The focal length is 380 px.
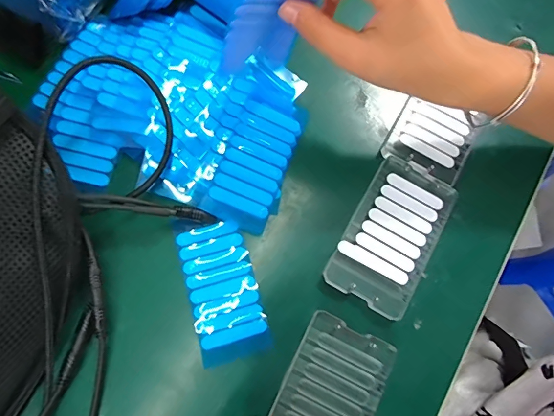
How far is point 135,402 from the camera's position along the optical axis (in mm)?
287

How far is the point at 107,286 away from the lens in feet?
0.980

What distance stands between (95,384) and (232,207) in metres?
0.169

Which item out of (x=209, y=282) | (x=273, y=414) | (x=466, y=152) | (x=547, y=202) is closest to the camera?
(x=273, y=414)

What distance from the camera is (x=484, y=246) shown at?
0.322 m

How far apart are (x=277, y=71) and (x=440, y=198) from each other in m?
0.181

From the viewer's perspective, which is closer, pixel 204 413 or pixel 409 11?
pixel 409 11

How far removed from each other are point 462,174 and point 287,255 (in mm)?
174

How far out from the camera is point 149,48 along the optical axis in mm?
331

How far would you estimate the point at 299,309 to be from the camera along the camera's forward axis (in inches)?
12.11

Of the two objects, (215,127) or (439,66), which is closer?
(439,66)

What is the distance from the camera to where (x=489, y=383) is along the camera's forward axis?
375 mm

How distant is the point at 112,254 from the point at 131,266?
0.018 meters

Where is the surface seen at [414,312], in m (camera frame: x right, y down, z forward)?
(0.112, 0.085, 0.316)

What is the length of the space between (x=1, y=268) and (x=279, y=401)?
0.211 metres

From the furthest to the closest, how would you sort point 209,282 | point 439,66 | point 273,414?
point 209,282
point 273,414
point 439,66

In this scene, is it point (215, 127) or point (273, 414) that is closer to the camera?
point (273, 414)

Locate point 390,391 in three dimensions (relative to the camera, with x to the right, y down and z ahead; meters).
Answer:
(0.089, 0.145, 0.305)

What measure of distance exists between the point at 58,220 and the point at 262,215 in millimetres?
152

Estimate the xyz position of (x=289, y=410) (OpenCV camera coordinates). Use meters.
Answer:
(0.009, 0.147, 0.279)

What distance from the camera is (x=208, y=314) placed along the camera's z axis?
0.302 meters

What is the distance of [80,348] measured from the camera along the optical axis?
280 mm

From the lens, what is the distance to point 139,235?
0.309 meters
